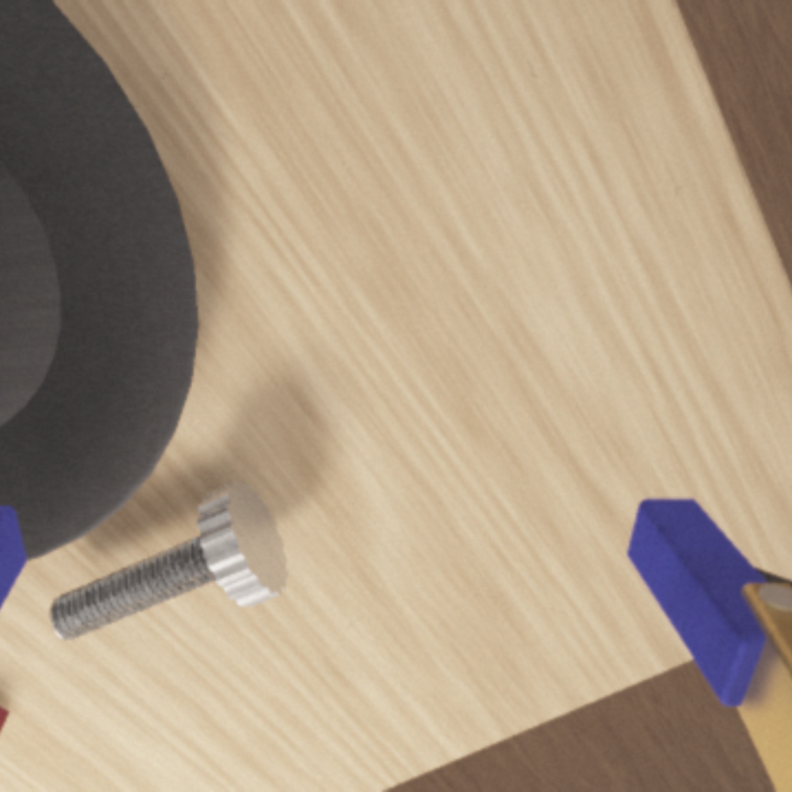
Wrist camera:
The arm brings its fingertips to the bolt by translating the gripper 3.2 cm left, 9.0 cm down and 10.8 cm forward.
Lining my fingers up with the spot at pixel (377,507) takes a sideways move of 2.6 cm right.
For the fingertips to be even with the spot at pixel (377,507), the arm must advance 15.1 cm.
